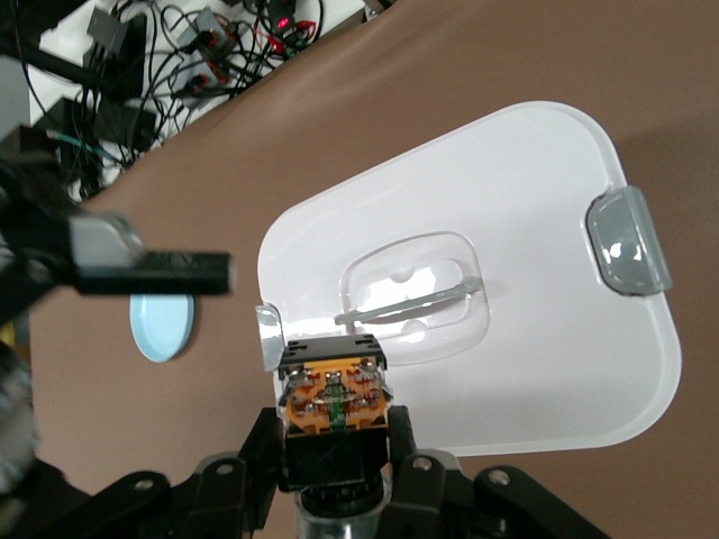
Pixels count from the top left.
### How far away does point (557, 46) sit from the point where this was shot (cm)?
43.5 centimeters from the camera.

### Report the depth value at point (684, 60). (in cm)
It's 37.7 centimeters away.

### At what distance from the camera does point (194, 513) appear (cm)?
Point (194, 513) sits about 9.2 centimeters away.

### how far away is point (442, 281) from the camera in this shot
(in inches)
Maybe 12.9 inches.

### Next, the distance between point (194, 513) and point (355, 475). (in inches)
About 2.1 inches apart.

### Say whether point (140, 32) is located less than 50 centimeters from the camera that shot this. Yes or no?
No

